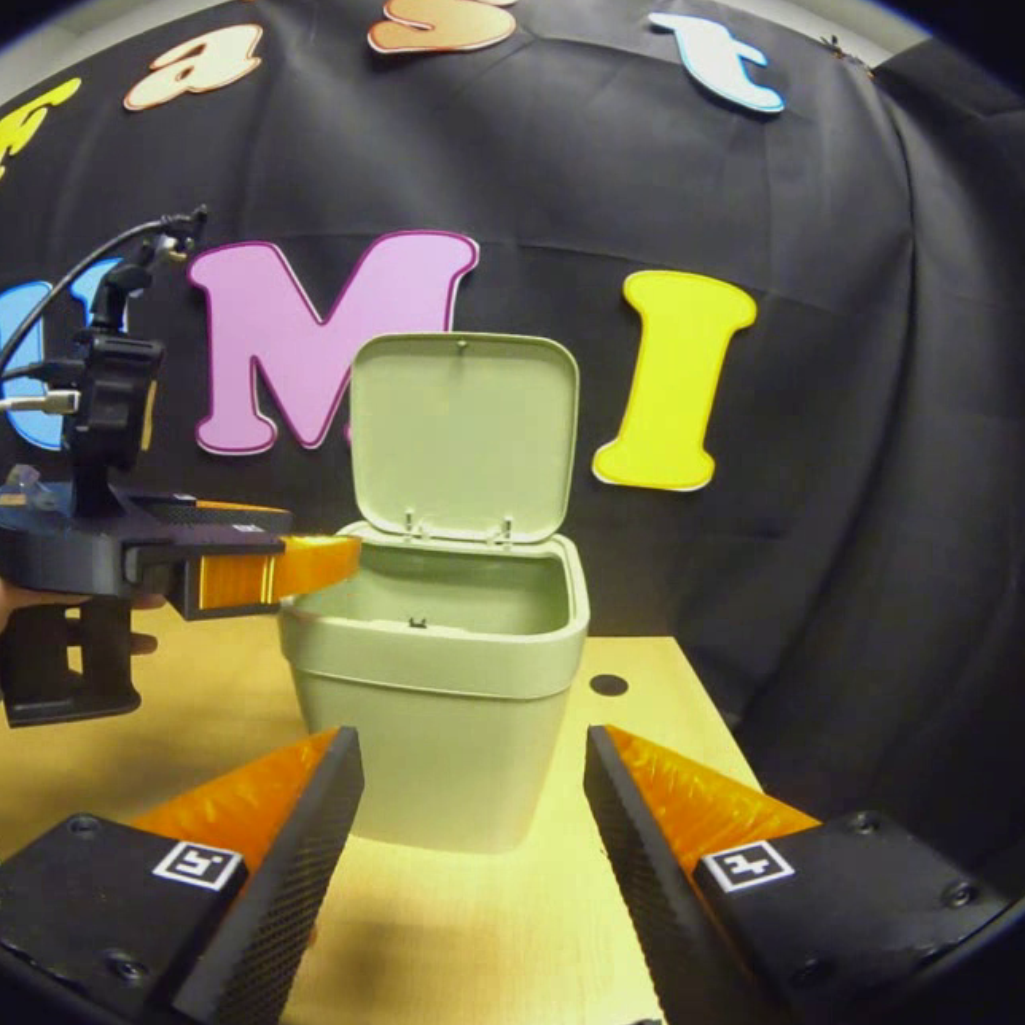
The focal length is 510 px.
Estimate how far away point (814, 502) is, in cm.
60.0
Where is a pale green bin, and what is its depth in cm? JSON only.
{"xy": [435, 642], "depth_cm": 27.5}
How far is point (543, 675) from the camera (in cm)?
27.7
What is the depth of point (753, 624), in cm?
70.3
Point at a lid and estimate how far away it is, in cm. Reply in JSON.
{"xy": [463, 395], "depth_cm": 41.3}
